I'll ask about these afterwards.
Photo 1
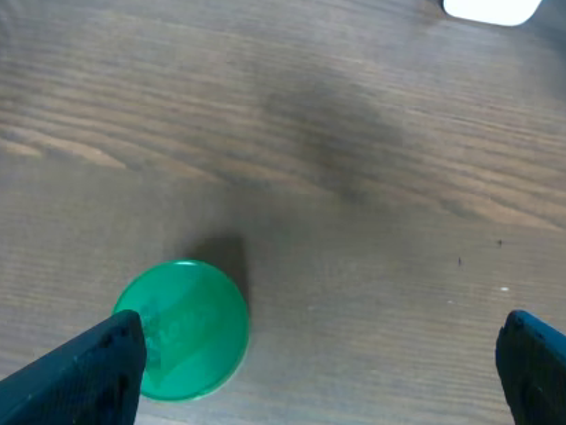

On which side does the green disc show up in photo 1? left
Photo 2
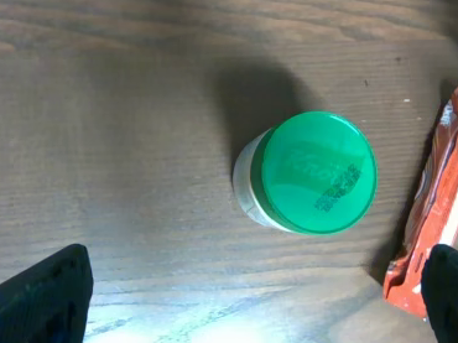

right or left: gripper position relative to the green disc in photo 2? left
